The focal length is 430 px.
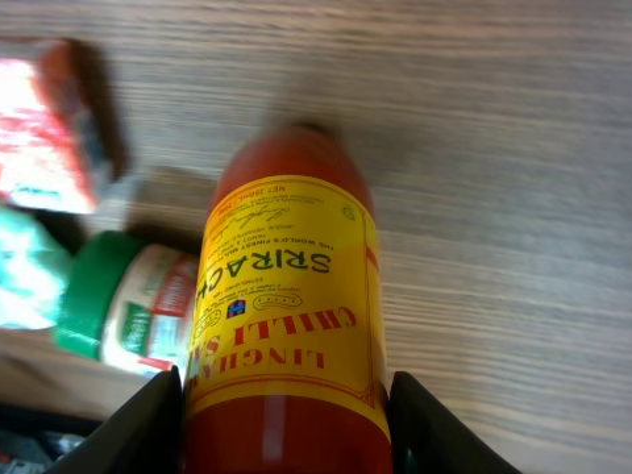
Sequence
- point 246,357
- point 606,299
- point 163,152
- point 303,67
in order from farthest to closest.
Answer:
point 606,299
point 163,152
point 303,67
point 246,357

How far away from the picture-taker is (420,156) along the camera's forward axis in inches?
7.26

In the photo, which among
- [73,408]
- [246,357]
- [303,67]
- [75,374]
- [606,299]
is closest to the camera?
[246,357]

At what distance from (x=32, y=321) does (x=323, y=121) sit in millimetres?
211

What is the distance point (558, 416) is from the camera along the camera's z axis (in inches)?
11.53

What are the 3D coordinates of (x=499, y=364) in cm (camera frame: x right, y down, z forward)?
(11.1, 7.7, 26.6)

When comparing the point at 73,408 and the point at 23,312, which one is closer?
the point at 23,312

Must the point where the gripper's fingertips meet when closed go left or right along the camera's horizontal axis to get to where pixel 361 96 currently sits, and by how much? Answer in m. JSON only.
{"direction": "right", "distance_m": 0.025}

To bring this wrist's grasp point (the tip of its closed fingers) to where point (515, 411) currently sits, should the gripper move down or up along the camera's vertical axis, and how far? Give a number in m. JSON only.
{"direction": "down", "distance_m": 0.083}

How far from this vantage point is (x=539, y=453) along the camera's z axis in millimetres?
328

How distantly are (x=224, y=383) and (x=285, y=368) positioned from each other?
0.040 ft

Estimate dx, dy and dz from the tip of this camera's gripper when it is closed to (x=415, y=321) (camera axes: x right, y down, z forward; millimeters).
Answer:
(64, 14, 157)

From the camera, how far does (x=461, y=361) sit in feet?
0.882

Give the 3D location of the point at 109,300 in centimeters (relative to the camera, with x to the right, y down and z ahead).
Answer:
(-9.5, 3.0, 19.1)

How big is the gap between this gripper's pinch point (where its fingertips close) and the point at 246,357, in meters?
0.018

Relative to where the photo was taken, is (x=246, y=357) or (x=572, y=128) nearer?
(x=246, y=357)

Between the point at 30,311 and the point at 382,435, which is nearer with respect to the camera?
the point at 382,435

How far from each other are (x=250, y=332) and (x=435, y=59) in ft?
0.414

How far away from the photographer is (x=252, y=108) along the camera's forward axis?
7.05 inches

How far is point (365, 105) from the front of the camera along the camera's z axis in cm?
17.4

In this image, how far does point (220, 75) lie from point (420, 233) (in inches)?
4.60

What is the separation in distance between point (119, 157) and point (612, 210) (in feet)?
0.739

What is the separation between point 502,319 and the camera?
0.792ft

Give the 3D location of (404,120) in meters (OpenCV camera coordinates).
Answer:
(0.036, -0.047, 0.175)

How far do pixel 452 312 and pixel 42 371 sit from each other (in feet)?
1.116

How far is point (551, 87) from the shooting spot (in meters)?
0.161

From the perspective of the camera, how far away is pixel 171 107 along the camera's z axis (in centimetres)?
18.3
